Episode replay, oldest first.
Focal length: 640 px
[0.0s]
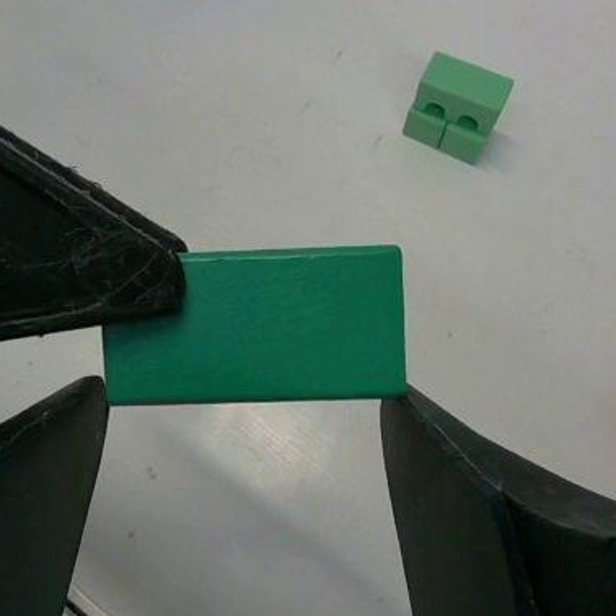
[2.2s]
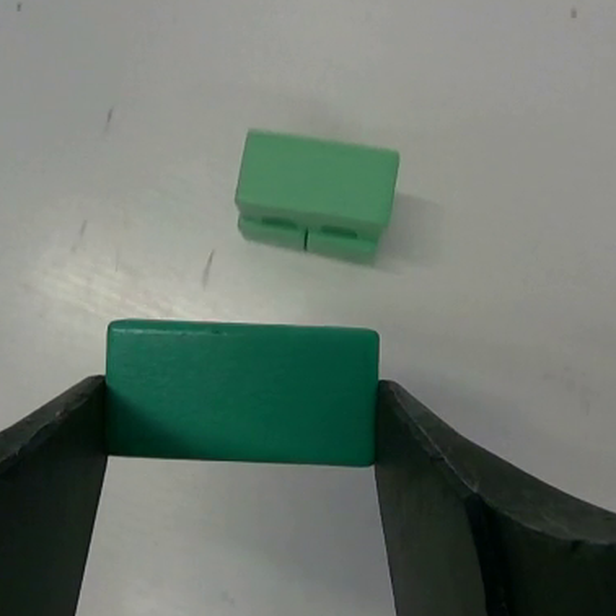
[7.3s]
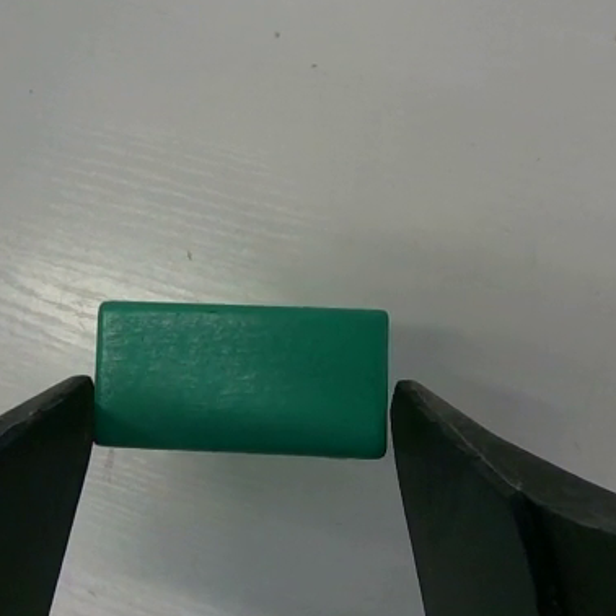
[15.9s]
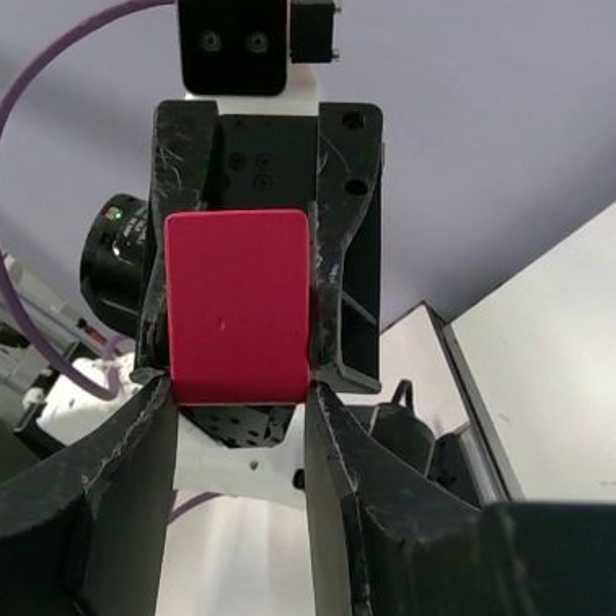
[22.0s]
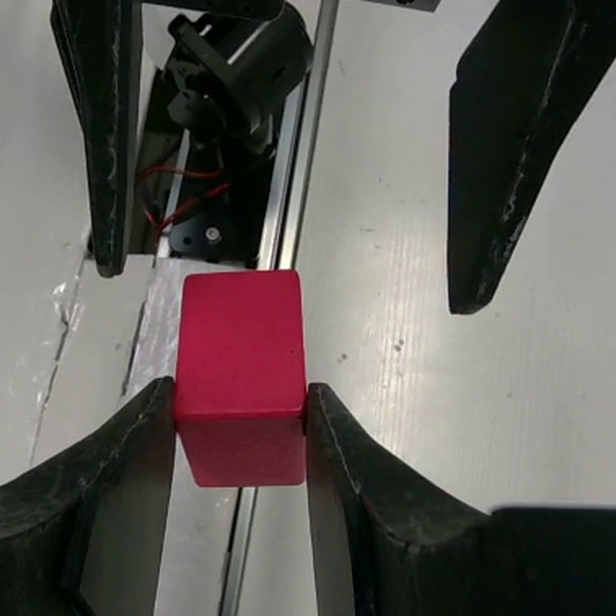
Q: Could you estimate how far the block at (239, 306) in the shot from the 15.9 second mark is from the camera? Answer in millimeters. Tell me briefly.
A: Roughly 134 millimeters.
